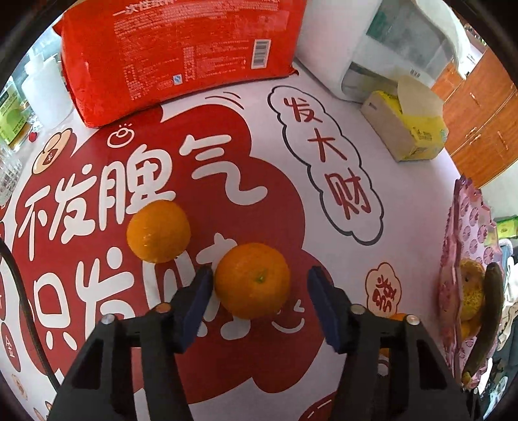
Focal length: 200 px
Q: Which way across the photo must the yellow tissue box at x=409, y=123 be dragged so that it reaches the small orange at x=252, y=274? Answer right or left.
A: Left
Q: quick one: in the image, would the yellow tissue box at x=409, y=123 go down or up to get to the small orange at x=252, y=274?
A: Down
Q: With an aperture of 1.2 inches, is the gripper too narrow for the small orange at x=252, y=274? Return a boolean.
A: True
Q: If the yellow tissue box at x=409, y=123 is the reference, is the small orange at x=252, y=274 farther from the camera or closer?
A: Closer
